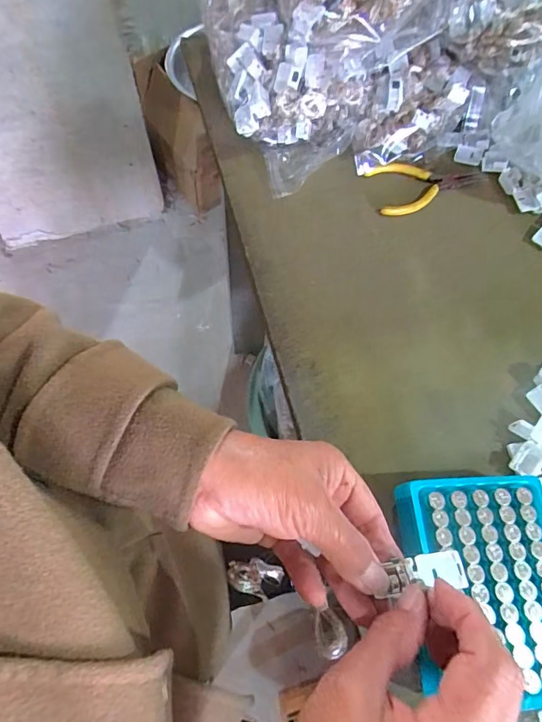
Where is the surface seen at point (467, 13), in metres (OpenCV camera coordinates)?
(0.170, -0.301, 0.389)

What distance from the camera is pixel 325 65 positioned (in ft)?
1.315

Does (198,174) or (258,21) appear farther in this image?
(198,174)

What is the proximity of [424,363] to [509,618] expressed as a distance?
194mm

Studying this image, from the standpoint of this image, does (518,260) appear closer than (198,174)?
Yes

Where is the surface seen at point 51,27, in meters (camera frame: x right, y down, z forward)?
(-0.380, -0.579, 0.778)

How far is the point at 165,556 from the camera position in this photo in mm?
369

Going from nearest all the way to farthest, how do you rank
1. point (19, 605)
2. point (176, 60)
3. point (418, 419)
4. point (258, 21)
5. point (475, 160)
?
1. point (19, 605)
2. point (418, 419)
3. point (258, 21)
4. point (475, 160)
5. point (176, 60)

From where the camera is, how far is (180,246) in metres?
1.232

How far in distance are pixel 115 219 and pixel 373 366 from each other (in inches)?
42.58

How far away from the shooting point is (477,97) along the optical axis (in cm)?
43.2

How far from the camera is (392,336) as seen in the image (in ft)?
1.304

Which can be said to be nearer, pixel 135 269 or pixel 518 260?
pixel 518 260

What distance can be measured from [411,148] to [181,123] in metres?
0.786

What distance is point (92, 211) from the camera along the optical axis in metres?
1.193

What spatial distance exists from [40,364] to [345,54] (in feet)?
1.201

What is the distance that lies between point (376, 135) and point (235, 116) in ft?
0.468

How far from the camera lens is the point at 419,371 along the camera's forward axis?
0.387 m

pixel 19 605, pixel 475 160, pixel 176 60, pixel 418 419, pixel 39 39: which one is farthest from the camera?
pixel 176 60

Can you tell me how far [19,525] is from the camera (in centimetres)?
17.1

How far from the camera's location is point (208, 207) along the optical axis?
1257mm

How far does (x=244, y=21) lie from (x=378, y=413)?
0.383 meters

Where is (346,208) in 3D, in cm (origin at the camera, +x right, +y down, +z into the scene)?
(7.5, -15.1, 44.6)
